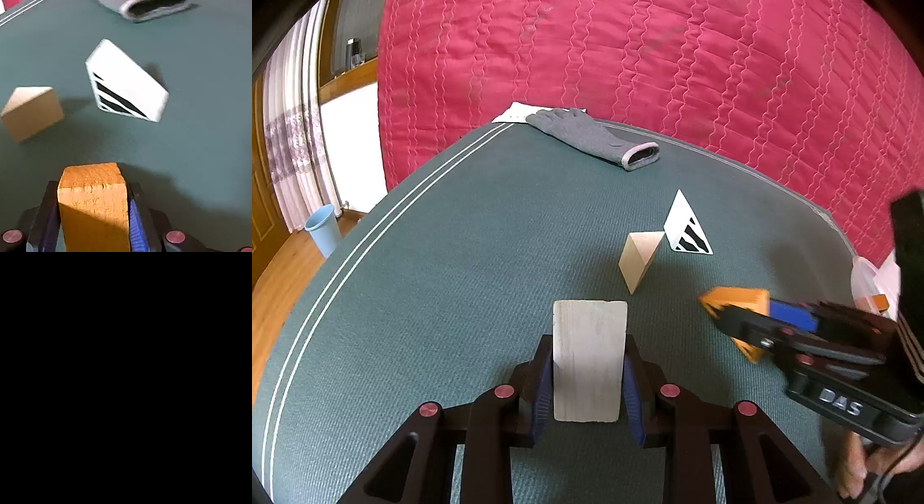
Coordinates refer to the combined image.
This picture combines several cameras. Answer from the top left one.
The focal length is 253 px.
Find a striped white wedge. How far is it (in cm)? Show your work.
Pixel: (126, 87)
Edges: (87, 58), (159, 121)
Apparent span = √((159 − 87)² + (121 − 58)²) = 96 px
True span ≈ 6.2 cm
Distance = focal length × true span / apparent span = 253 × 6.2 / 96 = 16.3 cm
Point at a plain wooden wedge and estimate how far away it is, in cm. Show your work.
Pixel: (32, 112)
Edges: (2, 123), (57, 95)
Apparent span = √((57 − 2)² + (123 − 95)²) = 62 px
True span ≈ 4.0 cm
Distance = focal length × true span / apparent span = 253 × 4.0 / 62 = 16.3 cm
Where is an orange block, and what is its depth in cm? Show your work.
Pixel: (95, 216)
Edges: (60, 219), (128, 213)
Apparent span = √((128 − 60)² + (219 − 213)²) = 68 px
True span ≈ 2.9 cm
Distance = focal length × true span / apparent span = 253 × 2.9 / 68 = 10.8 cm
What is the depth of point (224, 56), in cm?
19.4
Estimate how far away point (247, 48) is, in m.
0.197
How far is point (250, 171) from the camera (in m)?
0.123
